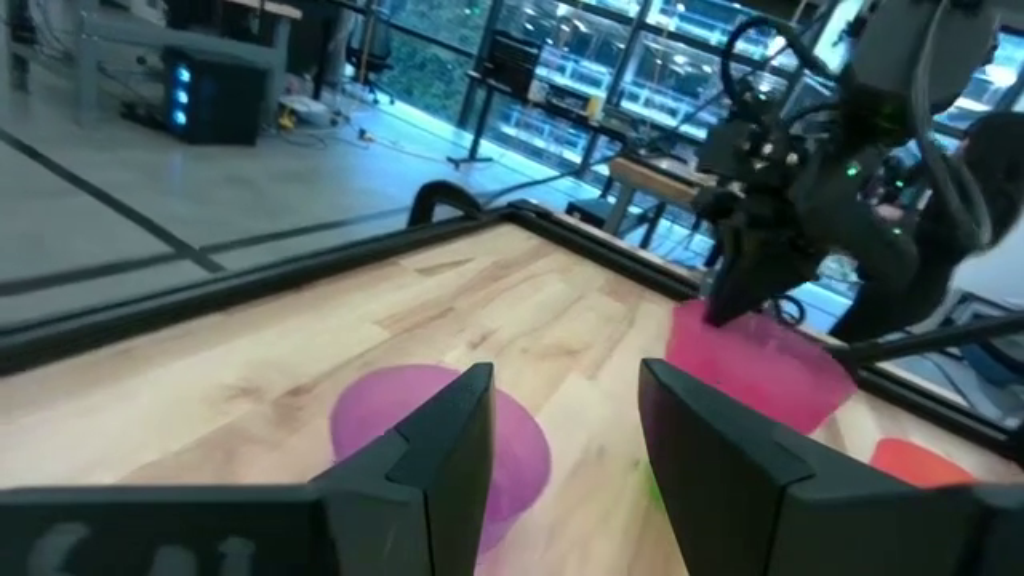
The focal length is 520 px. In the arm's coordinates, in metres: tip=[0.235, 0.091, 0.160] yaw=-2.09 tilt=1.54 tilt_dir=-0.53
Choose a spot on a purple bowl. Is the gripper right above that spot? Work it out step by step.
Purple bowl: pixel (522, 455)
Where the gripper would land: below the image
Offset right in the image ≈ 0.043 m
Offset up in the image ≈ 0.155 m
Image right, in the arm's axes = (cos(yaw), sin(yaw)) = (cos(-2.09), sin(-2.09)) = (-0.496, -0.868)
Image up, in the arm's axes = (-sin(yaw), cos(yaw)) = (0.868, -0.496)
Move = offset right × image right + offset up × image up = 0.043 × (-0.496, -0.868) + 0.155 × (0.868, -0.496) = (0.113, -0.114) m
Goal = tip + move = (0.235, 0.091) + (0.113, -0.114) = (0.348, -0.023) m
Length of the move = √(0.113² + (-0.114)²) = 0.161 m
Lined up (within 0.02 m)? 0.161 ≥ 0.02, so no
